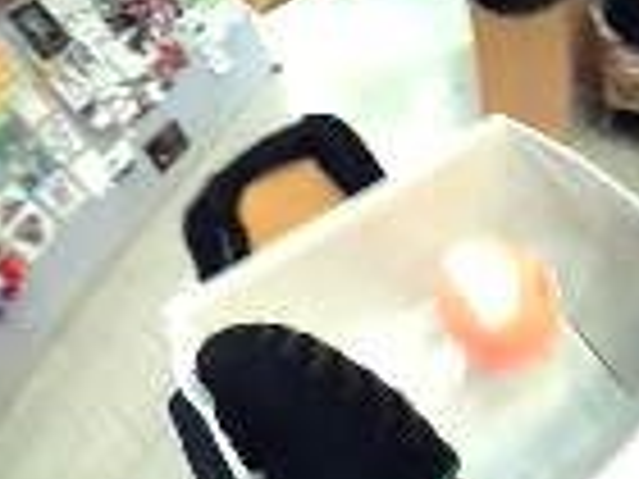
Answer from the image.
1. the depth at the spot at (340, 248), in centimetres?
about 33.7 cm
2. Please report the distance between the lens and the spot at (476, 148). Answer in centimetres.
about 36.0 cm
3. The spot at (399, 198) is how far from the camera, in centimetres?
about 34.2 cm
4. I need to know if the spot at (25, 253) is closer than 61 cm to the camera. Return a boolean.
false
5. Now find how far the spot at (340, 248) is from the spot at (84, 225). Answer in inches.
about 80.0 in
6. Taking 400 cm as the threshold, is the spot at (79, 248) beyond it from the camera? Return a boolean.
false
